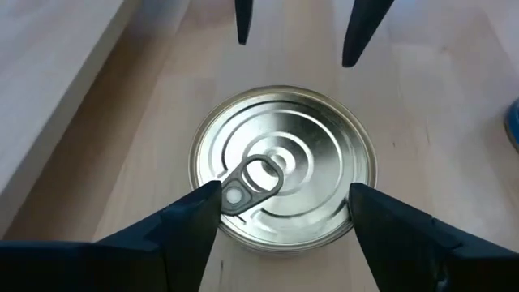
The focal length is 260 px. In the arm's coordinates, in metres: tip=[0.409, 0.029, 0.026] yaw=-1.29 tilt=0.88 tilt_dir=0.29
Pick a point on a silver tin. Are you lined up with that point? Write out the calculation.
Silver tin: at (284, 122)
Spot straight below the gripper: (284, 202)
Offset right in the picture ≈ 0.002 m
Offset up in the picture ≈ 0.038 m
Picture right, in the arm's axes = (cos(yaw), sin(yaw)) = (cos(-1.29), sin(-1.29)) = (0.277, -0.961)
Picture up, in the arm's axes = (-sin(yaw), cos(yaw)) = (0.961, 0.277)
Move = offset right × picture right + offset up × picture up = 0.002 × (0.277, -0.961) + 0.038 × (0.961, 0.277) = (0.037, 0.009) m
Target = tip + move = (0.409, 0.029) + (0.037, 0.009) = (0.446, 0.038) m
Length of the move = √(0.037² + 0.009²) = 0.038 m
Lined up (within 0.02 m)? 0.038 ≥ 0.02, so no
